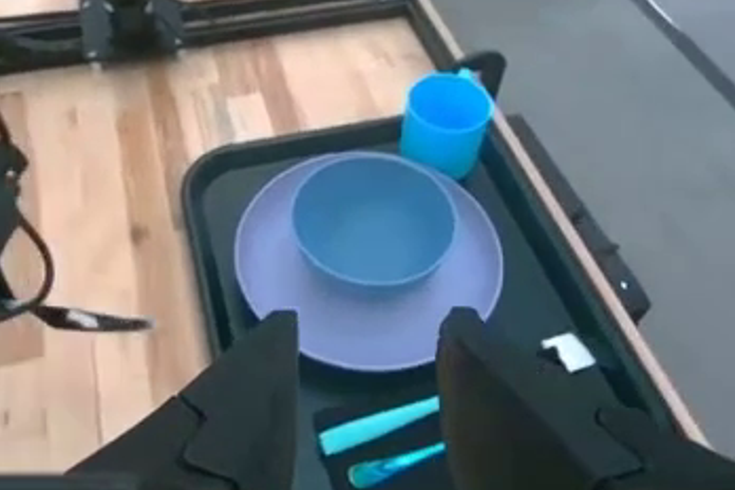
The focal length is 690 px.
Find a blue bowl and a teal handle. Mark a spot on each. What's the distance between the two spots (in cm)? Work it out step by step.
Blue bowl: at (372, 214), depth ≈ 65.8 cm
Teal handle: at (353, 434), depth ≈ 55.6 cm
Offset across the image ≈ 18.1 cm
Depth offset = 65.8 - 55.6 = 10.2 cm
Straight-line distance = √(offset across the image² + depth offset²) = √(18.1² + 10.2²) = 20.8 cm
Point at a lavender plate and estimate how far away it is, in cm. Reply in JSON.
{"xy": [368, 332], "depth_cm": 61.6}
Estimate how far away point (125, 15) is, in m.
0.84
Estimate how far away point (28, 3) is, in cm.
93.1
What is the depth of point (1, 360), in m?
0.61
